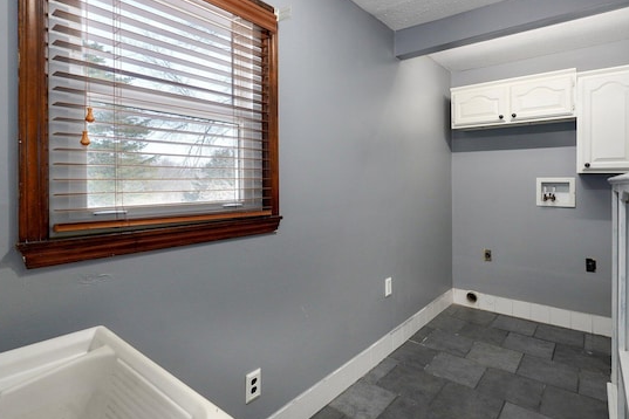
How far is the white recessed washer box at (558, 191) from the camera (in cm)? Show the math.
Edge pixels: (535, 192), (575, 192)
Actual size ≈ 35.9 cm
Apparent size = 575 − 535 = 40 px
Focal length ≈ 360 px
Depth = focal length × actual size ÷ apparent size = 360 × 35.9 ÷ 40 = 323.1 cm
